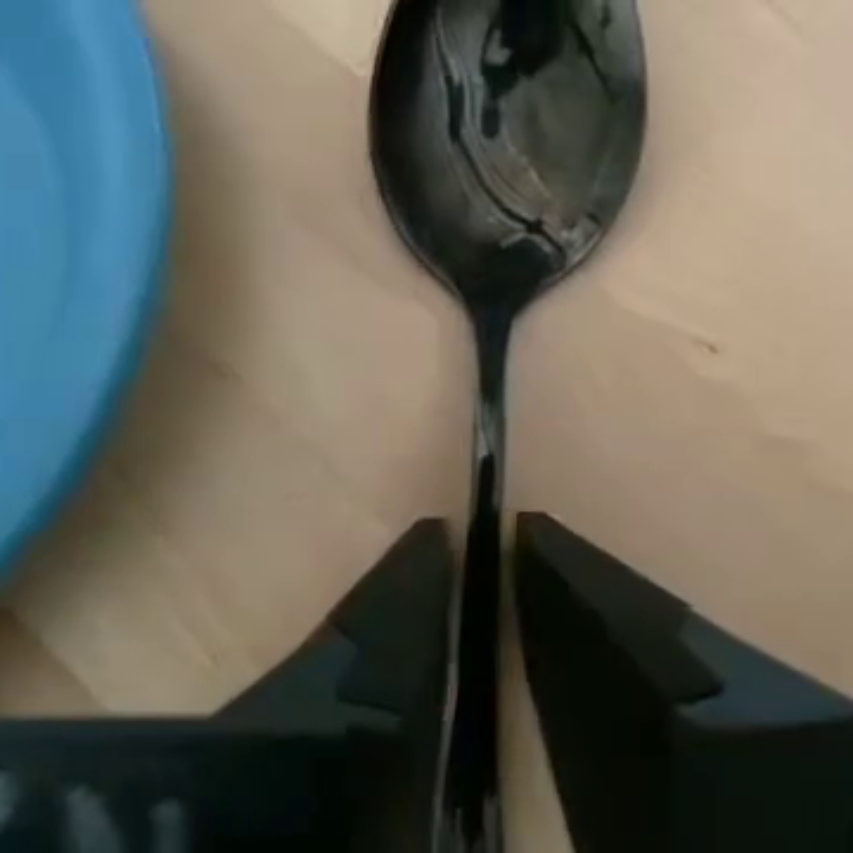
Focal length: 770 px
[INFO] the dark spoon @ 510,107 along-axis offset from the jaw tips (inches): 0.3
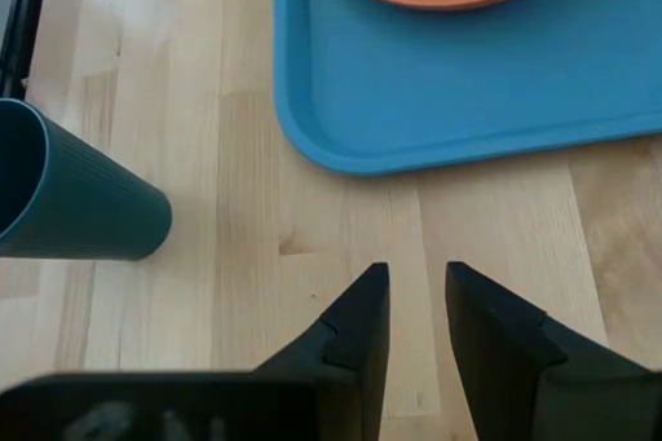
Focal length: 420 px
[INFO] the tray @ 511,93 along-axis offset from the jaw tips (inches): 7.1
